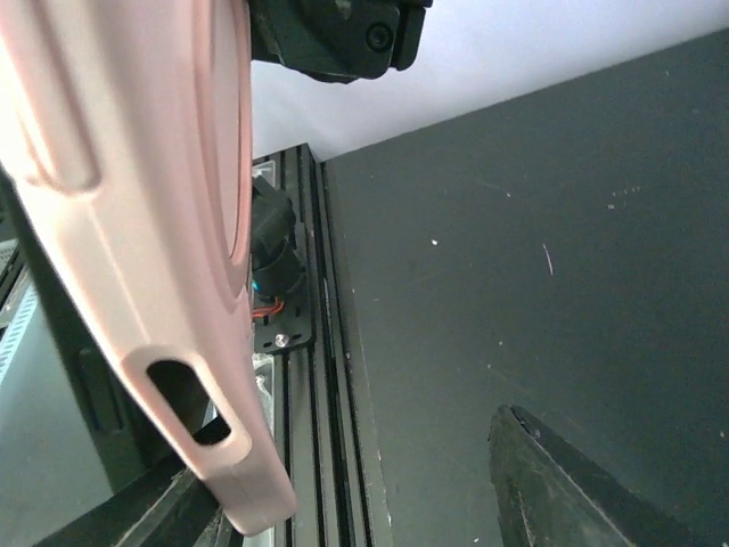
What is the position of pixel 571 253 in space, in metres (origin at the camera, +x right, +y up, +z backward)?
(0.226, 0.023, -0.474)

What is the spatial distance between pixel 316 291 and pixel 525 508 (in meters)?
0.465

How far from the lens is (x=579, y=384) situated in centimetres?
38.7

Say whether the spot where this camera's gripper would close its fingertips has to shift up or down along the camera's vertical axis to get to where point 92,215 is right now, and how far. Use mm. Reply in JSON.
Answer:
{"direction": "up", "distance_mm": 39}

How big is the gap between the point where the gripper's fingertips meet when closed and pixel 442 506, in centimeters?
31.0

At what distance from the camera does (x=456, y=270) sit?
505 millimetres

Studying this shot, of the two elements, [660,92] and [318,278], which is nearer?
[318,278]

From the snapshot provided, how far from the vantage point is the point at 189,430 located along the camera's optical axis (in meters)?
0.067

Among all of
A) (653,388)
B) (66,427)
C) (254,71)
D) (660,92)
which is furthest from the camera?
(254,71)

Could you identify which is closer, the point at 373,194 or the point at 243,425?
the point at 243,425

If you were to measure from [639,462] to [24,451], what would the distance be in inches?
25.12

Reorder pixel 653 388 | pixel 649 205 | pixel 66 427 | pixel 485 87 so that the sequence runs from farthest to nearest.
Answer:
pixel 485 87 → pixel 66 427 → pixel 649 205 → pixel 653 388

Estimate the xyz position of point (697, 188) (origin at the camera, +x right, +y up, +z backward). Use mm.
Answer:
(366, 94, -478)

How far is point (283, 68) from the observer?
67.7cm

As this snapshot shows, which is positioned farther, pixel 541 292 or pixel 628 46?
pixel 628 46

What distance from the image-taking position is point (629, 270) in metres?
0.441

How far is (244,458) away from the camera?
7.0cm

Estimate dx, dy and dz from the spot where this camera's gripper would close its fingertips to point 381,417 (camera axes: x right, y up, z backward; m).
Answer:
(0.017, -0.101, -0.324)

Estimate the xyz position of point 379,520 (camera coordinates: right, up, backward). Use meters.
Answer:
(0.016, -0.202, -0.365)

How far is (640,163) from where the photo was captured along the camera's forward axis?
52.4 centimetres

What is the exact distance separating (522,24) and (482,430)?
1.980ft

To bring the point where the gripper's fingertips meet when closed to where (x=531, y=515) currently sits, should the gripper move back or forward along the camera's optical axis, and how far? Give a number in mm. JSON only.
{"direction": "back", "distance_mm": 17}

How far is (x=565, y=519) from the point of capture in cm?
6.2

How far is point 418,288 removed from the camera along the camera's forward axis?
0.504m

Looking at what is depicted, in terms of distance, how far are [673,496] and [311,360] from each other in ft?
1.088

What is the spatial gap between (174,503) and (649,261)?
0.496 meters

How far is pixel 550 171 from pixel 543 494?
55.8 cm
